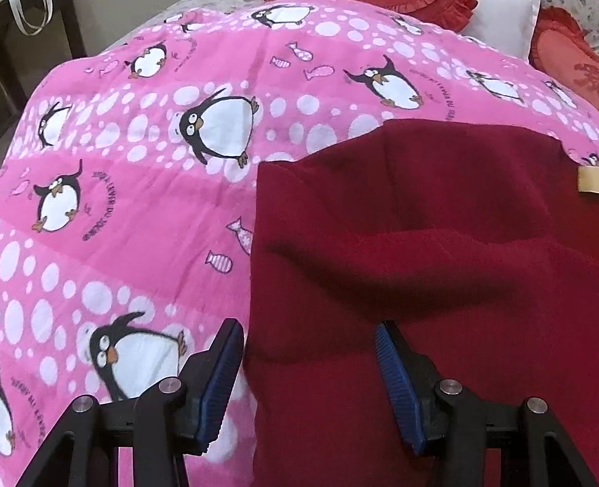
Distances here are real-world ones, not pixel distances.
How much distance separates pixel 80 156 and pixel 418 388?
0.756ft

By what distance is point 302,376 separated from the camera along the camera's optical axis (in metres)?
0.111

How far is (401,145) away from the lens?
0.453 ft

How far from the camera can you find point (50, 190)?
150mm

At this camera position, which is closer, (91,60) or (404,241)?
(404,241)

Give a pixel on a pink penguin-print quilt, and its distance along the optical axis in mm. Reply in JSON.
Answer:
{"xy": [111, 227], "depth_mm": 147}

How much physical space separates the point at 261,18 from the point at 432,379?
0.270 m

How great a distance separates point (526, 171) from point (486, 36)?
1.744 ft

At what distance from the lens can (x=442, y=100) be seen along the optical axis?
6.76 inches

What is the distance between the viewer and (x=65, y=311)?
122 mm

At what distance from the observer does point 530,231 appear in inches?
5.18

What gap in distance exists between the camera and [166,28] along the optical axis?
1.078ft

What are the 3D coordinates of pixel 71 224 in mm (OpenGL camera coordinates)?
(-132, 12, -142)

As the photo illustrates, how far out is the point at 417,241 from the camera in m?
0.122

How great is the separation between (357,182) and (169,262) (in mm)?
99

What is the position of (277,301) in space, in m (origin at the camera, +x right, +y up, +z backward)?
(-0.009, -0.023, -0.121)

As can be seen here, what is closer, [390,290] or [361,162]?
[390,290]

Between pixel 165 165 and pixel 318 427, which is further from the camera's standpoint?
pixel 165 165
